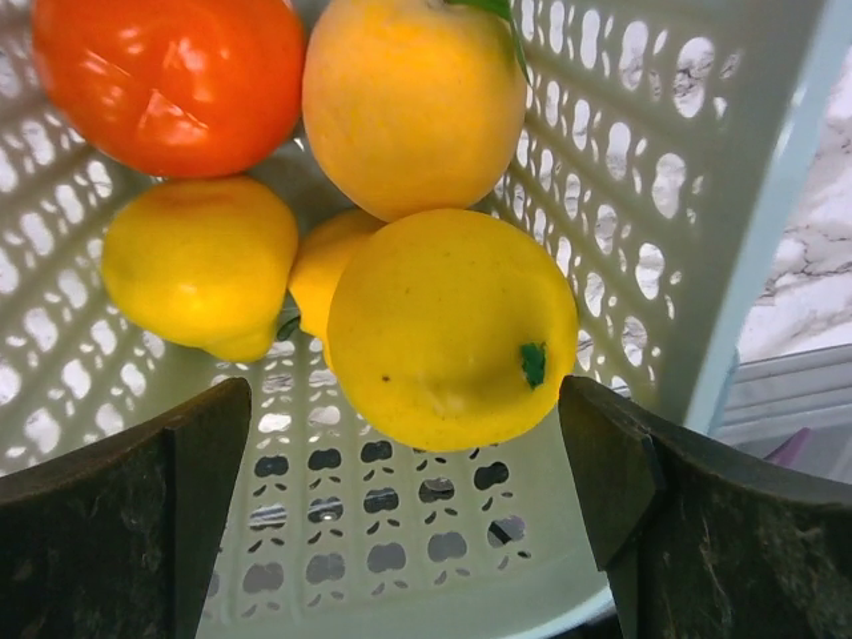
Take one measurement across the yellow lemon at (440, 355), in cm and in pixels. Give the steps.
Physical span: about 7.3 cm
Endpoints: (399, 442), (505, 222)
Span in pixels = sqrt((505 - 399)^2 + (442 - 222)^2) = 244 px
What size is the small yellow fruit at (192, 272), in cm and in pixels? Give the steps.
Physical span: about 6.2 cm
Endpoints: (175, 343), (217, 179)
Span in pixels = sqrt((217 - 175)^2 + (343 - 179)^2) = 169 px
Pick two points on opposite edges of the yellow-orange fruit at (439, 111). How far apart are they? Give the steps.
Physical span: about 7.4 cm
Endpoints: (302, 111), (525, 111)
Span in pixels = 525 - 302 = 223 px
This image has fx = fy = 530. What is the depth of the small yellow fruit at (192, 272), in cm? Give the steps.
Distance = focal length * physical span / span in pixels = 530 * 6.2 / 169 = 19.4 cm
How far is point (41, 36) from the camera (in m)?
0.16
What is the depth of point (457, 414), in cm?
14.6
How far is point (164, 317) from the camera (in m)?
0.18
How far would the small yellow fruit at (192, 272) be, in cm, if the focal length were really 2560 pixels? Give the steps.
Distance = focal length * physical span / span in pixels = 2560 * 6.2 / 169 = 93.9 cm
